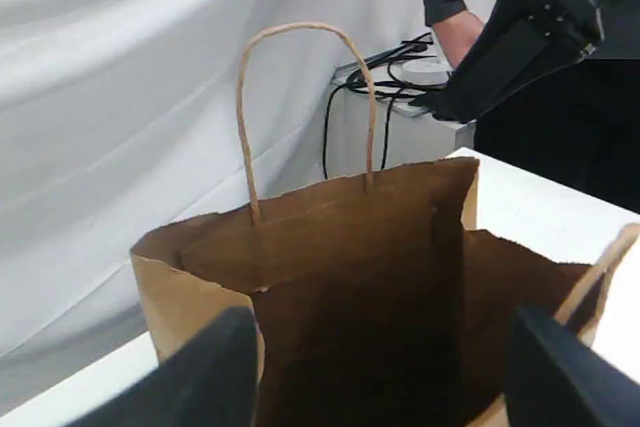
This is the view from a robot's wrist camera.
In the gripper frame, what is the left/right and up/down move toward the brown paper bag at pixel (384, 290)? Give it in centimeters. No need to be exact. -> 1 right, then 14 down
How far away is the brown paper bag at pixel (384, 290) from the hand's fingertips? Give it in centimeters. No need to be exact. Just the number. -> 32
